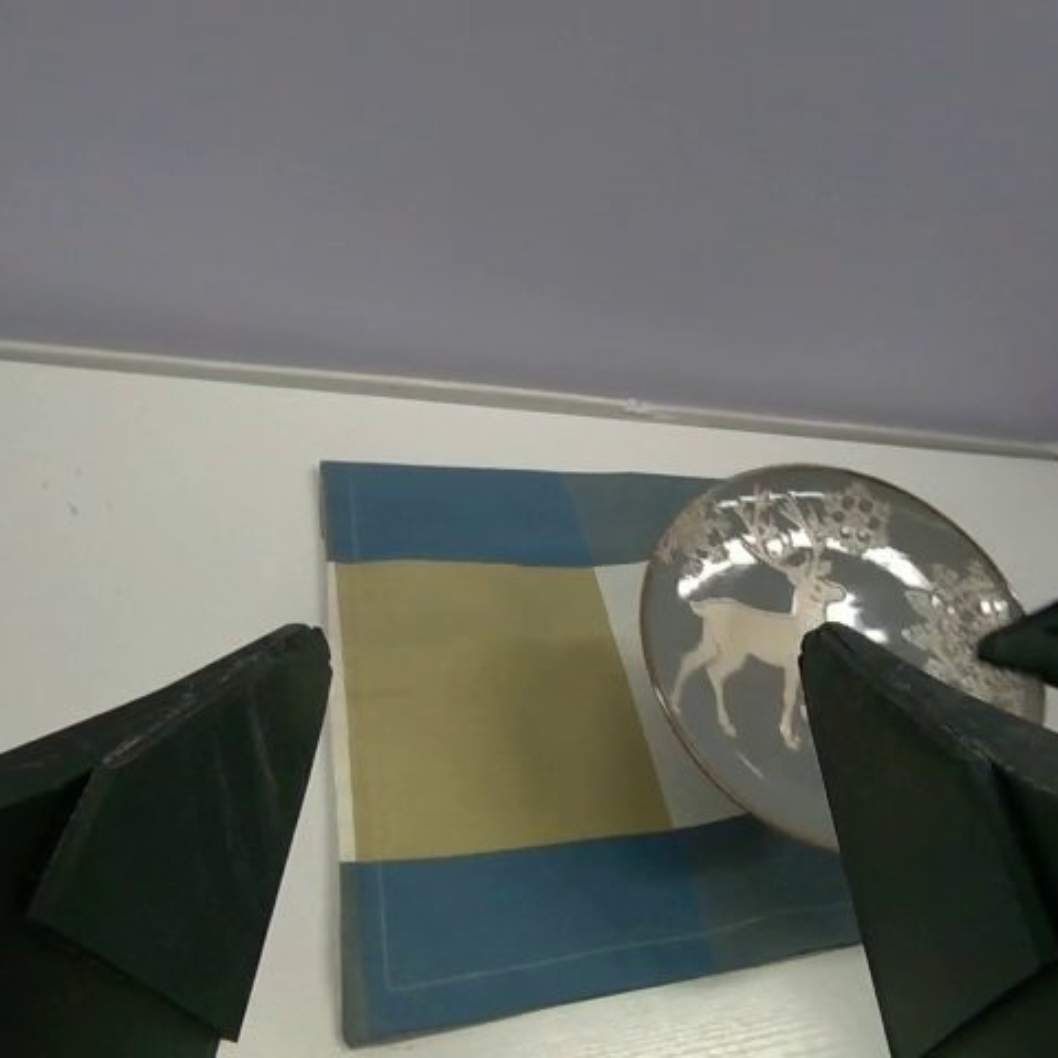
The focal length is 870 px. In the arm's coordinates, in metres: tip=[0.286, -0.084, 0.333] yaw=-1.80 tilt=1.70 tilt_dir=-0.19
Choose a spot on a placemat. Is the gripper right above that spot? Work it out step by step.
Placemat: pixel (486, 752)
Where the gripper would land: below the image
Error right in the image ≈ 0.031 m
Error up in the image ≈ 0.174 m
Image right, in the arm's axes = (cos(yaw), sin(yaw)) = (cos(-1.80), sin(-1.80)) = (-0.227, -0.974)
Image up, in the arm's axes = (-sin(yaw), cos(yaw)) = (0.974, -0.227)
Move = error right × image right + error up × image up = 0.031 × (-0.227, -0.974) + 0.174 × (0.974, -0.227) = (0.162, -0.070) m
New position = tip + move = (0.286, -0.084) + (0.162, -0.070) = (0.448, -0.154) m
Length of the move = √(0.162² + (-0.070)²) = 0.176 m
Lined up (within 0.02 m)? 0.176 ≥ 0.02, so no
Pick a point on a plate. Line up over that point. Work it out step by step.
Plate: pixel (750, 640)
Where the gripper would land: below the image
Error right in the image ≈ 0.143 m
Error up in the image ≈ 0.186 m
Image right, in the arm's axes = (cos(yaw), sin(yaw)) = (cos(-1.80), sin(-1.80)) = (-0.227, -0.974)
Image up, in the arm's axes = (-sin(yaw), cos(yaw)) = (0.974, -0.227)
Move = error right × image right + error up × image up = 0.143 × (-0.227, -0.974) + 0.186 × (0.974, -0.227) = (0.149, -0.182) m
New position = tip + move = (0.286, -0.084) + (0.149, -0.182) = (0.435, -0.266) m
Length of the move = √(0.149² + (-0.182)²) = 0.235 m
Lined up before the move (within 0.02 m)? 0.235 ≥ 0.02, so no
